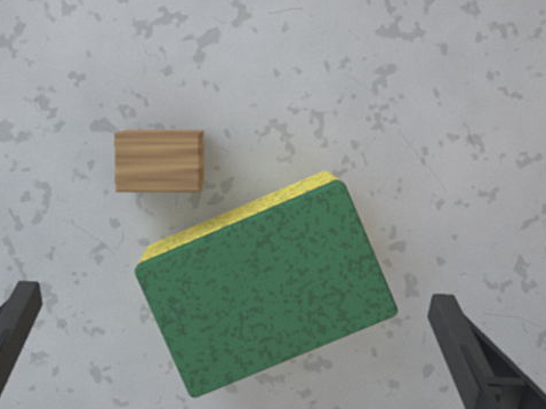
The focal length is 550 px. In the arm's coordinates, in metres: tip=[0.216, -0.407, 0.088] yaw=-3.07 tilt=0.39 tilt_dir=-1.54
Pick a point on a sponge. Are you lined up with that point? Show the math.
Sponge: at (264, 283)
Where the gripper would land: (231, 208)
Gap right in the picture ~ 0.013 m
Gap up in the picture ~ -0.022 m
Picture right, in the arm's axes = (cos(yaw), sin(yaw)) = (cos(-3.07), sin(-3.07)) = (-0.997, -0.072)
Picture up, in the arm's axes = (-sin(yaw), cos(yaw)) = (0.072, -0.997)
Move = gap right * picture right + gap up * picture up = 0.013 * (-0.997, -0.072) + (-0.022) * (0.072, -0.997) = (-0.015, 0.021) m
Target = tip + move = (0.216, -0.407) + (-0.015, 0.021) = (0.201, -0.386) m
Length of the move = sqrt((-0.015)**2 + 0.021**2) = 0.026 m
Lined up (within 0.02 m)? 0.026 >= 0.02, so no
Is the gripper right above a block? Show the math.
Block: at (159, 160)
Where the gripper would land: (231, 208)
Gap right in the picture ~ -0.028 m
Gap up in the picture ~ 0.024 m
Picture right, in the arm's axes = (cos(yaw), sin(yaw)) = (cos(-3.07), sin(-3.07)) = (-0.997, -0.072)
Picture up, in the arm's axes = (-sin(yaw), cos(yaw)) = (0.072, -0.997)
Move = gap right * picture right + gap up * picture up = -0.028 * (-0.997, -0.072) + 0.024 * (0.072, -0.997) = (0.030, -0.022) m
Target = tip + move = (0.216, -0.407) + (0.030, -0.022) = (0.246, -0.429) m
Length of the move = sqrt(0.030**2 + (-0.022)**2) = 0.037 m
Lined up (within 0.02 m)? 0.037 >= 0.02, so no
